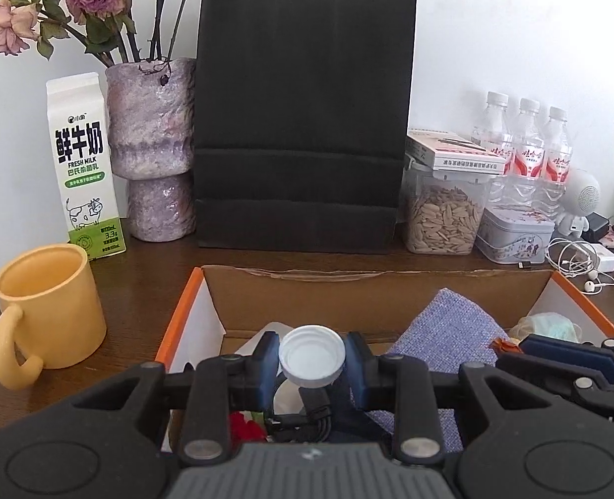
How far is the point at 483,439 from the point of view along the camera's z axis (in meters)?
0.054

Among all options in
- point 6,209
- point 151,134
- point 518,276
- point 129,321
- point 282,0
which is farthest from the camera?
point 6,209

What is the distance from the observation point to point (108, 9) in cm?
29.0

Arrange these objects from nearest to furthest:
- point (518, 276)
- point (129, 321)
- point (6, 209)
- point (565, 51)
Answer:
point (518, 276) → point (129, 321) → point (565, 51) → point (6, 209)

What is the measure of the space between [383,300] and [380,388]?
8.29 inches

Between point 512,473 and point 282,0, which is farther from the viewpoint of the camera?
point 282,0

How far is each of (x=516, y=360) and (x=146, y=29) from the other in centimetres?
55.9

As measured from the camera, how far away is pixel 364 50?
1.224 ft

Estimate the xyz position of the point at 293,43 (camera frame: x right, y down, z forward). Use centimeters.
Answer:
(-1.6, -23.5, 37.6)

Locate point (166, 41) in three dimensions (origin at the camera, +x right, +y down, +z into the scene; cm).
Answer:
(-19.9, -29.2, 43.6)

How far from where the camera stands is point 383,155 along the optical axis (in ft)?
1.391

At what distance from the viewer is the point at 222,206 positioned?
456 millimetres

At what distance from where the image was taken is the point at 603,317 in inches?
8.99

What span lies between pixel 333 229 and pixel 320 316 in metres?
0.178

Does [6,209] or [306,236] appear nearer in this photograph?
[306,236]

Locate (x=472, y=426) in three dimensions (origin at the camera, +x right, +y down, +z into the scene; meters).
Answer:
(0.038, 0.041, 0.072)

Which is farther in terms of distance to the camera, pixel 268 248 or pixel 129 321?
pixel 268 248

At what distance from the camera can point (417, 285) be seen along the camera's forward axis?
29.8 cm

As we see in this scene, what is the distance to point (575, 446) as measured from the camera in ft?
0.150

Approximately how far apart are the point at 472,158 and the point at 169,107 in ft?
1.175

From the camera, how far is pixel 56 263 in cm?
29.2

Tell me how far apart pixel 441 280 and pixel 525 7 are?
1.599ft

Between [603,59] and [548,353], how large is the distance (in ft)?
2.148
